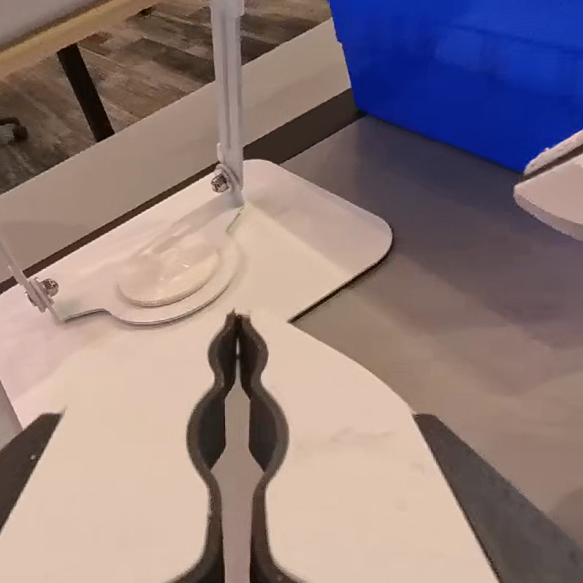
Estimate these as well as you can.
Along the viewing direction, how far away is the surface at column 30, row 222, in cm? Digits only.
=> 45.2
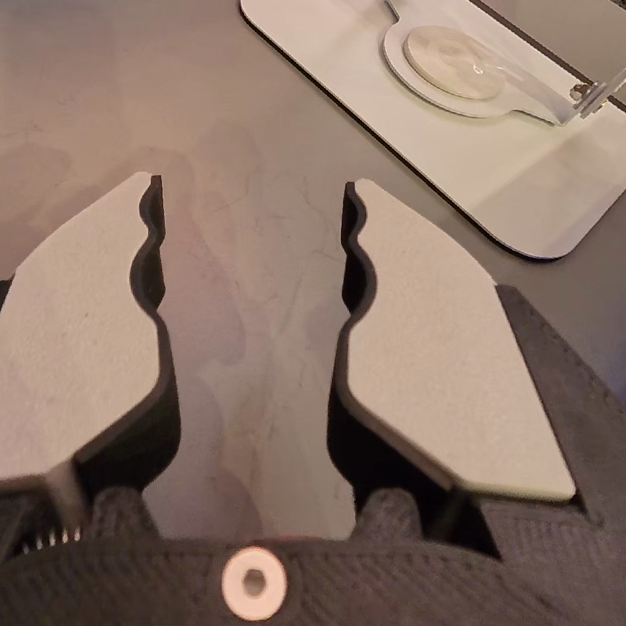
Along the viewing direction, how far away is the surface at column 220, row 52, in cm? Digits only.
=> 25.3
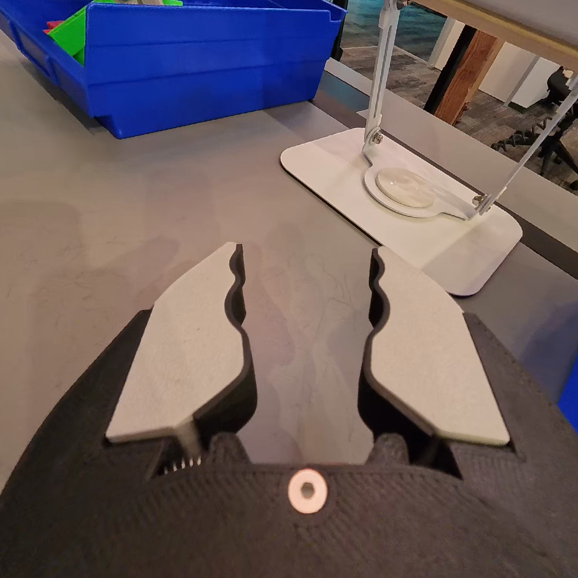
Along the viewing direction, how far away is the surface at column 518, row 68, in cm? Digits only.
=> 284.5
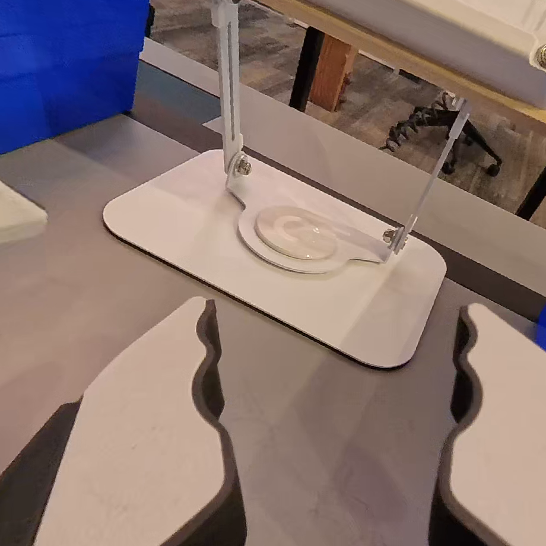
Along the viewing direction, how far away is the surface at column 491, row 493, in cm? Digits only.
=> 6.5
